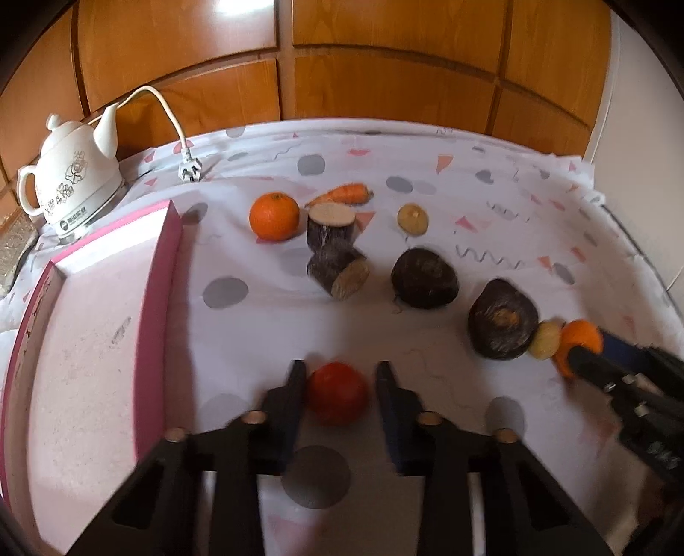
Along the viewing direction, how far away is the point at [184, 250]? (in cm) Format: JSON
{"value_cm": 18.6}
For this image, determine the depth of the point at [440, 291]. (in cm) Format: JSON
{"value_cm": 15.2}
Give me the depth of the point at [135, 196]. (in cm) Format: JSON
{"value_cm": 26.2}
Which is closer to the camera if you compare the point at [352, 440] and the point at [233, 362]? Format: JSON
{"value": "point at [352, 440]"}
Which object has the greater depth, the point at [174, 367] or the point at [430, 247]? Format: JSON
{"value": "point at [430, 247]"}
How far is the point at [174, 367] located from the point at [184, 250]? (in cm) Format: JSON
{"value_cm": 10.4}
